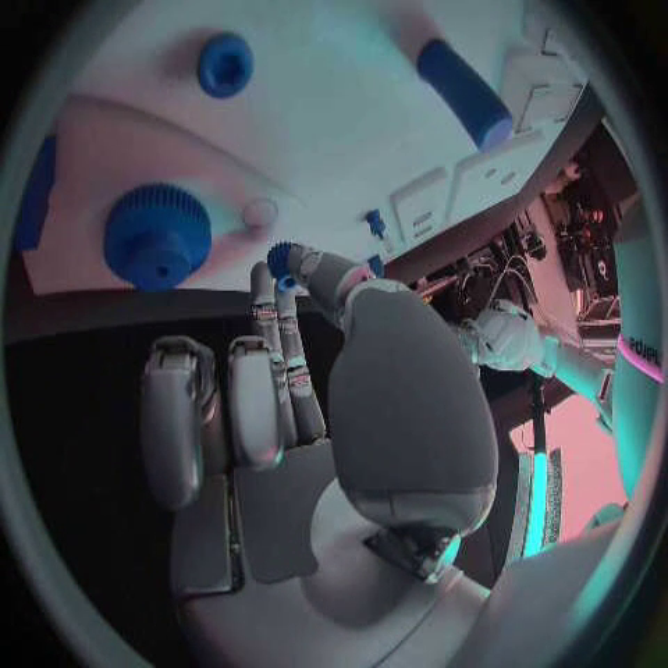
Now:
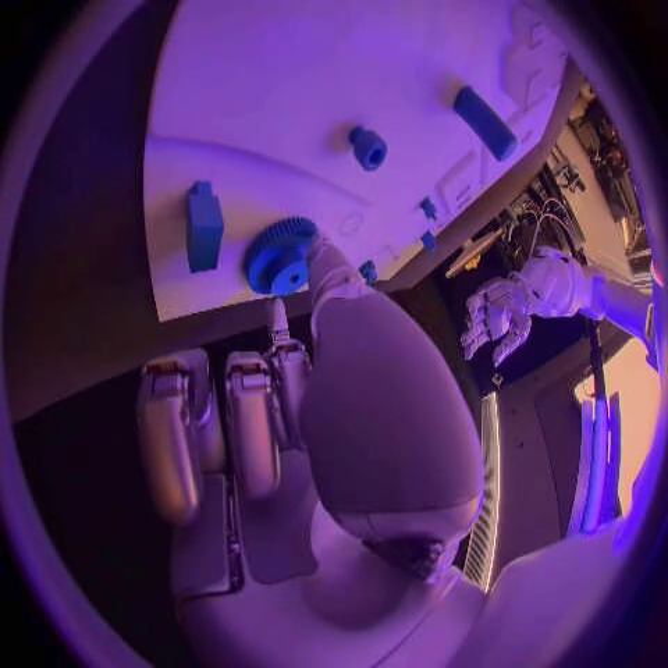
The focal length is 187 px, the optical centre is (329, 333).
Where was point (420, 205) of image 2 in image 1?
[366, 217]
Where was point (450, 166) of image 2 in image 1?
[410, 177]
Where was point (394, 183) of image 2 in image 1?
[323, 169]
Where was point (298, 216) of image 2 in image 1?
[169, 185]
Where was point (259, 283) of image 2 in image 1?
[119, 266]
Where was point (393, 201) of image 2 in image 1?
[323, 197]
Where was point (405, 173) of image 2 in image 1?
[341, 160]
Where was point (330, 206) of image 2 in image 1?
[220, 180]
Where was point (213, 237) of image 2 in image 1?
moved
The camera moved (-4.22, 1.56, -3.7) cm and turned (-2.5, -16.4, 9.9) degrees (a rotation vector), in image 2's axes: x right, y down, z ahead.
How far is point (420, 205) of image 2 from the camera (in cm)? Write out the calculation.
In image 1: (366, 217)
Lens distortion: too large to triangulate
Depth by eye ≈ 17.5 cm
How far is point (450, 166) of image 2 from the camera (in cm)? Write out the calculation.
In image 1: (410, 177)
Lens distortion: too large to triangulate
Depth by eye ≈ 13.3 cm
